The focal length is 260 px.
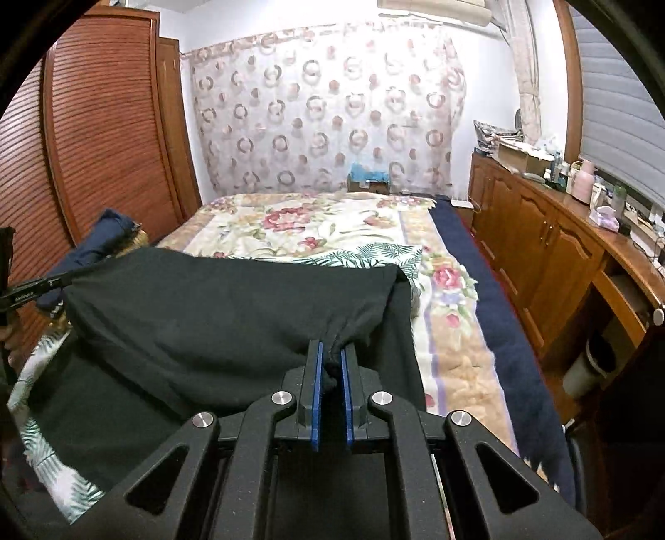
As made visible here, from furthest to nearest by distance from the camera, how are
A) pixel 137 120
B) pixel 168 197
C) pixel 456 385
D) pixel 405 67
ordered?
pixel 405 67
pixel 168 197
pixel 137 120
pixel 456 385

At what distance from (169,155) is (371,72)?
5.070 feet

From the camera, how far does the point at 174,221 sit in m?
1.236

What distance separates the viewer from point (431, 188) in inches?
77.71

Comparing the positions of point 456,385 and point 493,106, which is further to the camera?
point 493,106

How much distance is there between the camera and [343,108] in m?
1.696

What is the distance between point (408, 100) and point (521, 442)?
2141 millimetres

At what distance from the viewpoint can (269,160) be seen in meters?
2.010

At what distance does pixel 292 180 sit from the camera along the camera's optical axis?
6.911 feet

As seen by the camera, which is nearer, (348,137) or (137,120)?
(137,120)

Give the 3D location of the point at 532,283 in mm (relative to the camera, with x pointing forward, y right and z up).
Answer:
(1117, 1097, 10)

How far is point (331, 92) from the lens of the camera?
1.621 metres

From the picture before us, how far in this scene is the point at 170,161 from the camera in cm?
112.0

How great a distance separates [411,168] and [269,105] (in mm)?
1276

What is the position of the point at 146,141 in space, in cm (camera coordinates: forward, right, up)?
(90.3, -91.8, 71.1)

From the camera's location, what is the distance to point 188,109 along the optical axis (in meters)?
1.617

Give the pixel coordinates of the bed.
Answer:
(333, 224)

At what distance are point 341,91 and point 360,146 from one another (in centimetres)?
49.1
